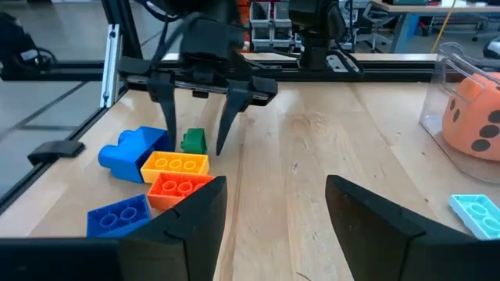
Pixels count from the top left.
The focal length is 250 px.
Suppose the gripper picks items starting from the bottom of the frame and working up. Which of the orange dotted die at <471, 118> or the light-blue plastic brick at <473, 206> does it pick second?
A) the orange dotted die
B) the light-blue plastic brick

A

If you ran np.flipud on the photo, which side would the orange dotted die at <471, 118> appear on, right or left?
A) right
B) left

A

